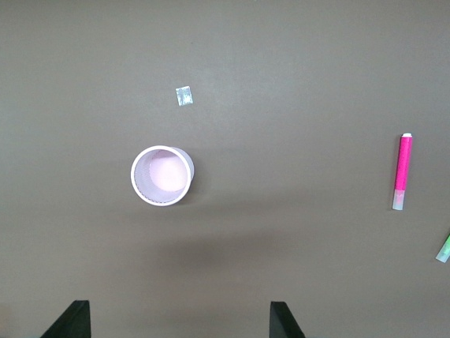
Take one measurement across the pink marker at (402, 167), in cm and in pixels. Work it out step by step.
Physical span ≈ 13.1 cm
Edge pixels: (398, 210), (407, 133)
Apparent span = √((407 − 398)² + (210 − 133)²) = 78 px
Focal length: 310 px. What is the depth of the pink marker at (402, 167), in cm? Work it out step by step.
Depth = focal length × physical span / apparent span = 310 × 13.1 / 78 = 52.1 cm
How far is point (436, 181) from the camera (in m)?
0.527
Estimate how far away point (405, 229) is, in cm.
54.5
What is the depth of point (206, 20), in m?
0.498
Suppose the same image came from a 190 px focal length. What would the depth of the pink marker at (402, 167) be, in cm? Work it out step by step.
Depth = focal length × physical span / apparent span = 190 × 13.1 / 78 = 31.9 cm
